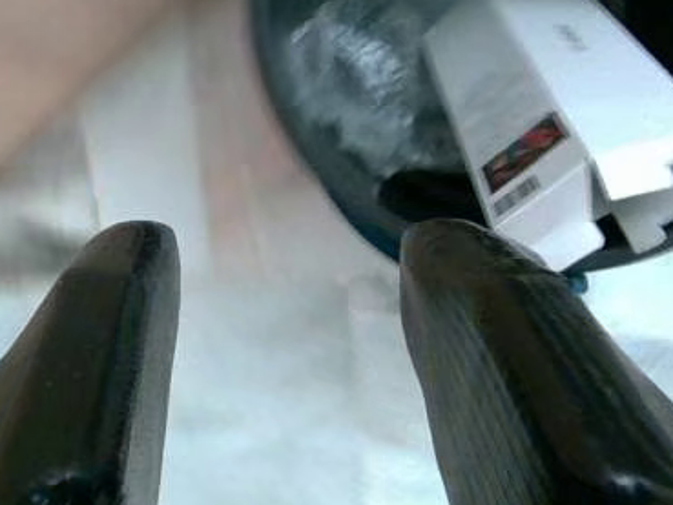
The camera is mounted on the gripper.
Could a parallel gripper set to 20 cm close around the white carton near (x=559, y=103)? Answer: yes
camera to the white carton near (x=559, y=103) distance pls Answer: The white carton near (x=559, y=103) sits about 39.2 cm away.
